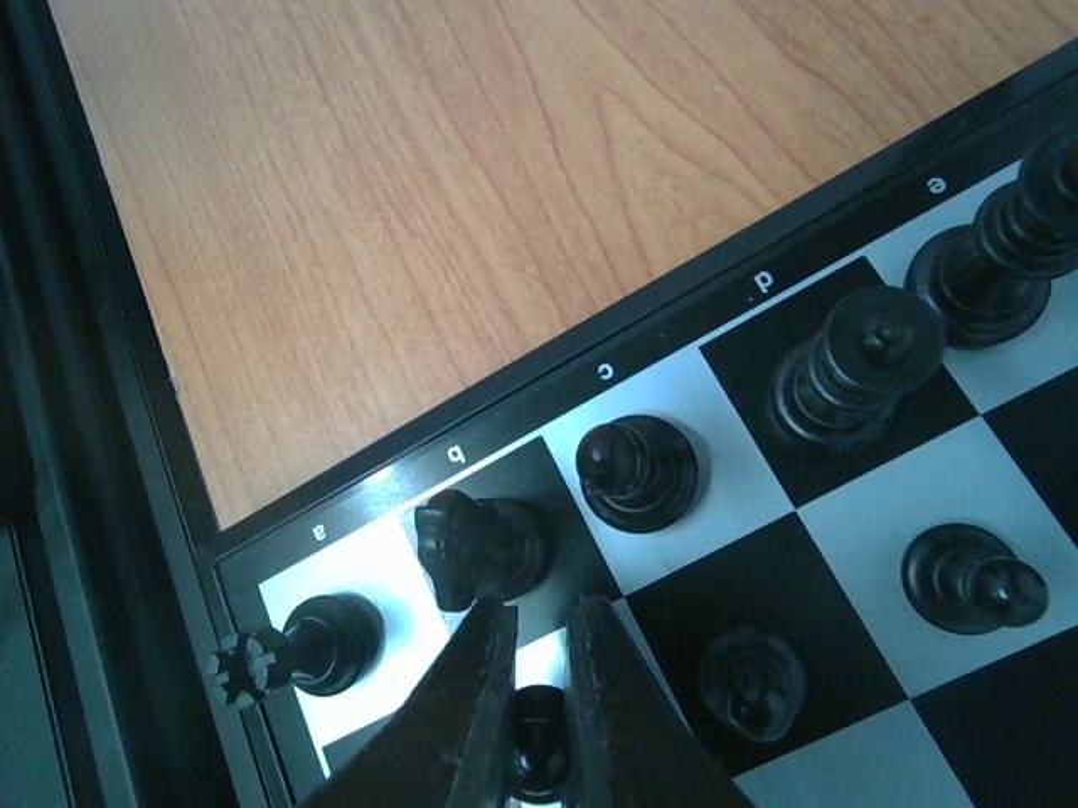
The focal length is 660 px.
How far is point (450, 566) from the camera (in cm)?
9.1
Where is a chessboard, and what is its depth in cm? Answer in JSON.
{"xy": [922, 714], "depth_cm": 9.6}
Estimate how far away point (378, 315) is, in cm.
15.2
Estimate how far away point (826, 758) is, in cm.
9.8
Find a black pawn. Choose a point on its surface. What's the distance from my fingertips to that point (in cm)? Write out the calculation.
Where the fingertips would meet: at (547, 636), depth ~ 9.5 cm
Black pawn: at (967, 584), depth ~ 8.2 cm
Ahead = object depth - fingertip depth = 8.2 - 9.5 = -1.3 cm
Right of the fingertips ~ 5.2 cm
Down from the fingertips ~ -1.1 cm
Distance = sqrt(ahead**2 + right**2 + down**2) = sqrt((-1.3)**2 + 5.2**2 + (-1.1)**2) = 5.5 cm
